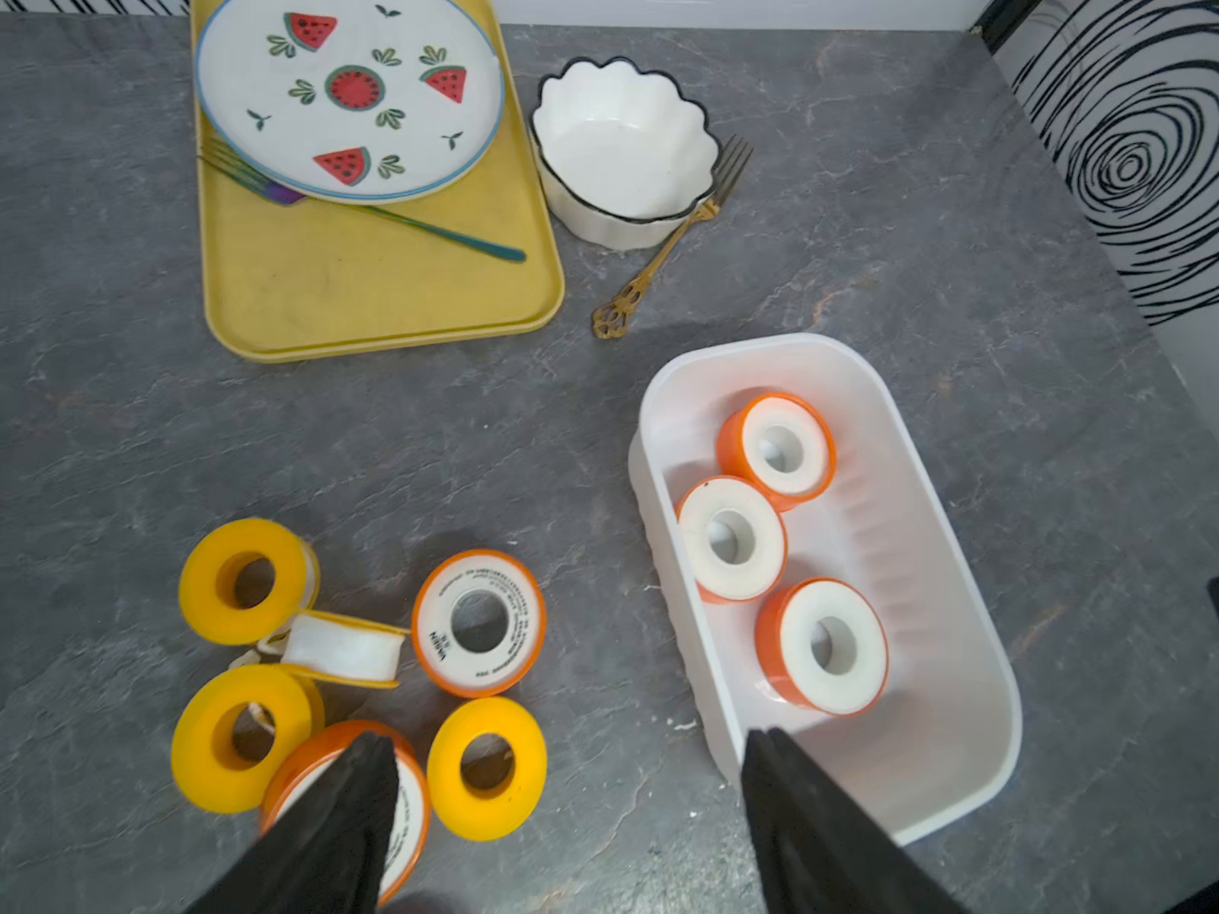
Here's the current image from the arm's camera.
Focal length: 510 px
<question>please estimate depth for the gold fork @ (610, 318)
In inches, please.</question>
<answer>around 14.4 in</answer>
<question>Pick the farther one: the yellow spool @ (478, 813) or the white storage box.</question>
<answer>the white storage box</answer>
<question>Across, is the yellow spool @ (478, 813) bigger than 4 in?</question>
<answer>no</answer>
